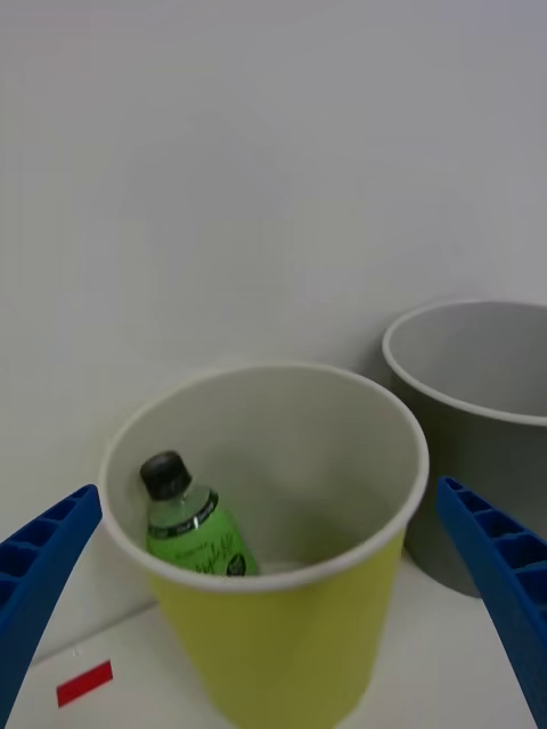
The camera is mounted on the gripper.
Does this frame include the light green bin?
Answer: Yes
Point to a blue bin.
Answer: No blue bin in this image
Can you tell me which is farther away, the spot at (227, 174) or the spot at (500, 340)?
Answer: The spot at (500, 340)
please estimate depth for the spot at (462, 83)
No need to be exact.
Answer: Roughly 38 centimetres
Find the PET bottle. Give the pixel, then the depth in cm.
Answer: (193, 522), 30 centimetres
